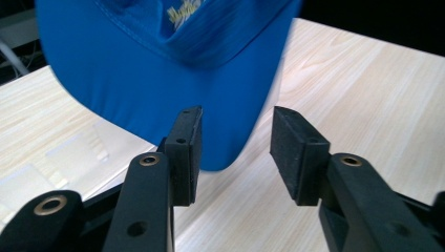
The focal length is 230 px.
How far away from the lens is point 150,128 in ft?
0.568

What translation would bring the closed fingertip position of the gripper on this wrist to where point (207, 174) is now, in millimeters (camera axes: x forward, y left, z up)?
(116, 25, -46)

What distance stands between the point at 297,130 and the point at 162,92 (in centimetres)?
10.7

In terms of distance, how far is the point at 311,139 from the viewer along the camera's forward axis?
0.265 ft

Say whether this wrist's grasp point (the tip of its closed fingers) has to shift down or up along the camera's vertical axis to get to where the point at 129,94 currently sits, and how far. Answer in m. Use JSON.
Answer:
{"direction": "up", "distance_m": 0.025}

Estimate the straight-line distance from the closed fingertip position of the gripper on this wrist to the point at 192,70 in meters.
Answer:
0.064

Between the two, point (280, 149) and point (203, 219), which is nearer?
point (280, 149)

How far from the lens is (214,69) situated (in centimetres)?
15.0

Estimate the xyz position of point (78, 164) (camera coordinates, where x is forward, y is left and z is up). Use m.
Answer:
(0.201, 0.128, -0.034)

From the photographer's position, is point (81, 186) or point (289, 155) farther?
point (81, 186)

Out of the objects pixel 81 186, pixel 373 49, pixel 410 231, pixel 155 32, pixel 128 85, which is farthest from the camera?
pixel 373 49

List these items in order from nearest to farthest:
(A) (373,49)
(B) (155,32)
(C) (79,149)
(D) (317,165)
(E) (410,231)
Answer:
(E) (410,231) → (D) (317,165) → (B) (155,32) → (C) (79,149) → (A) (373,49)

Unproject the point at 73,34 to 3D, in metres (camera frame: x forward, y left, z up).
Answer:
(0.148, 0.098, 0.060)

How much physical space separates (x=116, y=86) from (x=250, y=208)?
149 millimetres

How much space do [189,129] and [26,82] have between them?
0.396 meters

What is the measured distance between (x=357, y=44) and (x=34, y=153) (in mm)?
473

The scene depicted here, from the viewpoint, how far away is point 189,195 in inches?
3.33

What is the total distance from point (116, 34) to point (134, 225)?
0.136 metres

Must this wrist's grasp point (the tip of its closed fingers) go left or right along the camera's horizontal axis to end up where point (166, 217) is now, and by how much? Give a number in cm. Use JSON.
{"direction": "left", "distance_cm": 2.3}

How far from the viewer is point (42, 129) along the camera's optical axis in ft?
0.918

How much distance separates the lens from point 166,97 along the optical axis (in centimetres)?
16.4

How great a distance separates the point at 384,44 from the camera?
361 millimetres

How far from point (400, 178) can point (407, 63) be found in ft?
0.676

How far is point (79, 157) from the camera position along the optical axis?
0.199 metres

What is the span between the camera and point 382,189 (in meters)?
0.062

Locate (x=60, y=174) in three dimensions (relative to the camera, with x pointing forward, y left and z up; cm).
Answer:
(23.2, 16.6, -5.0)

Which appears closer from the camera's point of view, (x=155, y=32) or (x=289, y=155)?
(x=289, y=155)
